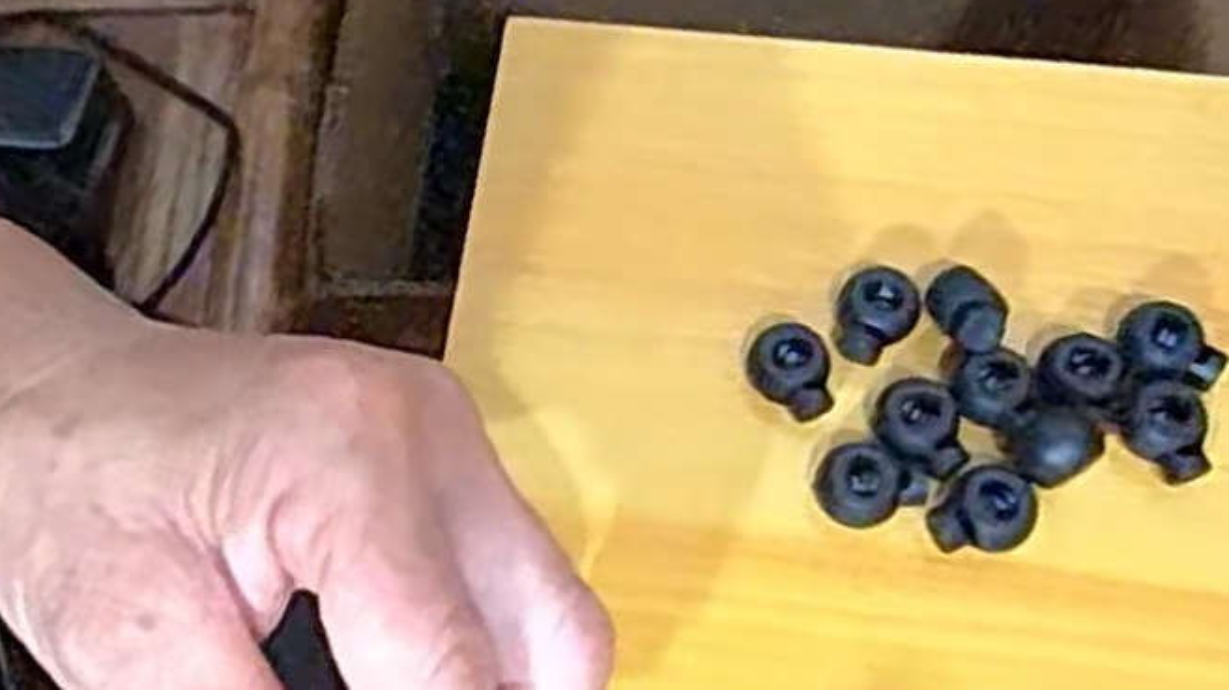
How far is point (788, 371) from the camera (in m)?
0.313
